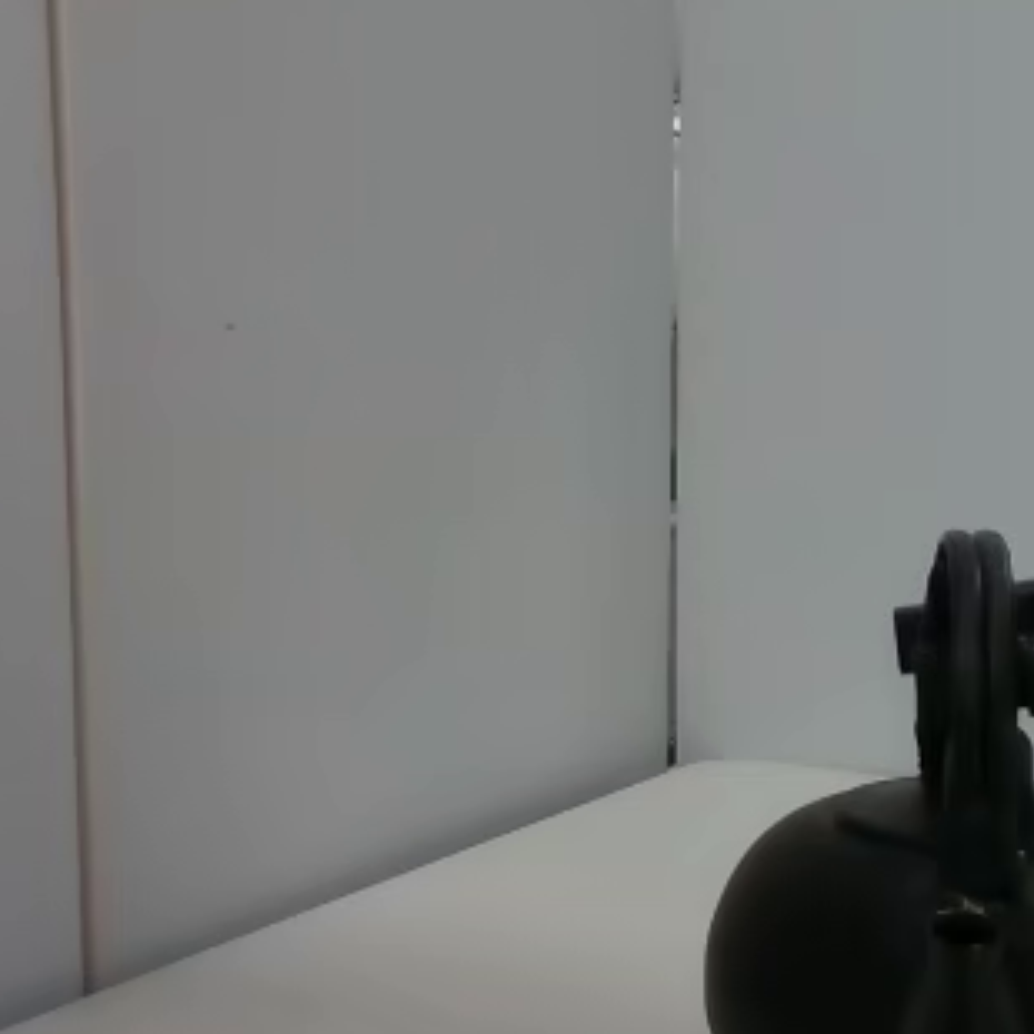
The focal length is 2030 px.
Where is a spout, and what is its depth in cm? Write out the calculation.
Location: (965, 1032)
Opposite edges: (905, 1020), (1022, 1020)
Size in pixels = 1022 - 905 = 117 px
Real size ≈ 2.4 cm
Depth = focal length × real size / size in pixels = 2030 × 2.4 / 117 = 41.6 cm
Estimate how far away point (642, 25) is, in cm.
93.4
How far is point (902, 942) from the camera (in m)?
0.450
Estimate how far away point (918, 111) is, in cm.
91.1
